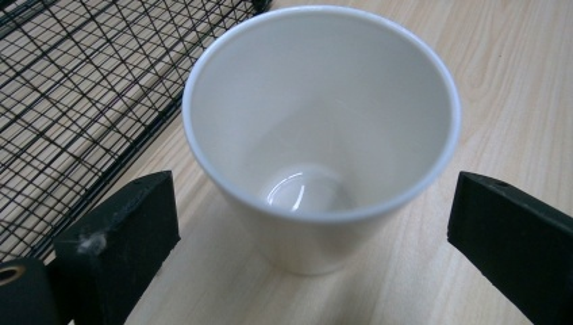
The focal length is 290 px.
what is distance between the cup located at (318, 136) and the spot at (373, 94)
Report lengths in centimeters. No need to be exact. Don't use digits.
five centimetres

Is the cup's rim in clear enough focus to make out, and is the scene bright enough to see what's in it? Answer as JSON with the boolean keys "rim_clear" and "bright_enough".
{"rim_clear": true, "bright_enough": true}

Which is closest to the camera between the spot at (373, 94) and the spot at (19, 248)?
the spot at (373, 94)

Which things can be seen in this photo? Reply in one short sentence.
A white cup, a black wire mesh item, a pale wood-grain surface and dark gripper fingers are in view.

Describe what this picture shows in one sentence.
An empty white cup stands on a light wood-grain surface between two dark gripper fingers, with a black wire grid beside it at the upper left.

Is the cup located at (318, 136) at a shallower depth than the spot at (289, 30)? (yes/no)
no

